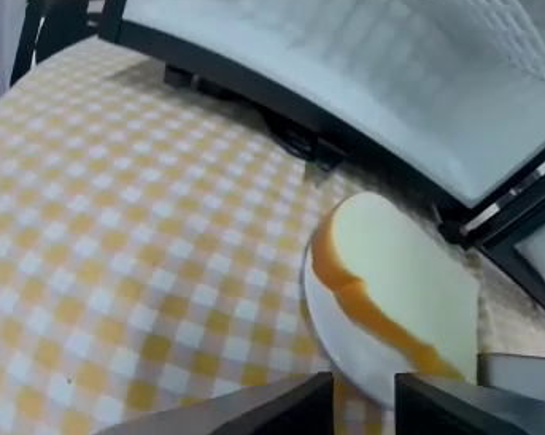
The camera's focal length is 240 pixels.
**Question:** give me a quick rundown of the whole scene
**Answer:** A slice of bread, possibly a toy one, sits on a white plate on a yellow and white checkered tablecloth. Behind it is a large white object with a black frame, and a dark cable runs near its base. Dark gripper fingers poke in at the bottom edge.

**Question:** Is the camera closer to the spot at pixel (220, 346) than to the spot at pixel (515, 135)?
**Answer:** Yes.

**Question:** Compute the depth of the spot at pixel (156, 146) in camera coordinates.
**Answer:** About 17.9 cm.

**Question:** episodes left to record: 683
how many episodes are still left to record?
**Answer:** There are 683 episodes left to record.

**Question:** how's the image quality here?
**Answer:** Soft and a bit blurry

**Question:** Quick sanity check: the plate seen at (334, 327) more than 6.2 cm out from the camera?
**Answer:** Yes.

**Question:** How far is the spot at pixel (386, 138) from where the picture was taken?
**Answer:** About 19.8 cm.

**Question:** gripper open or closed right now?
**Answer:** Open, gap between the fingers

